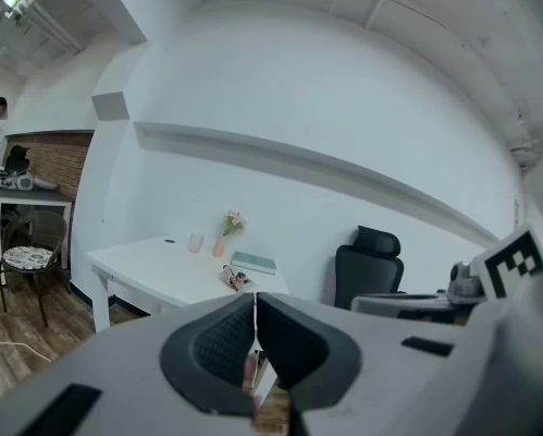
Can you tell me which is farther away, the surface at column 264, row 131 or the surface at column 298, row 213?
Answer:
the surface at column 298, row 213
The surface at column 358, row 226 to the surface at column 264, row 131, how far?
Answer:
31.7 inches
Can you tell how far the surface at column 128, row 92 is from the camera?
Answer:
26.0 inches
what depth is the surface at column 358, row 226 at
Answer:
39.1 inches
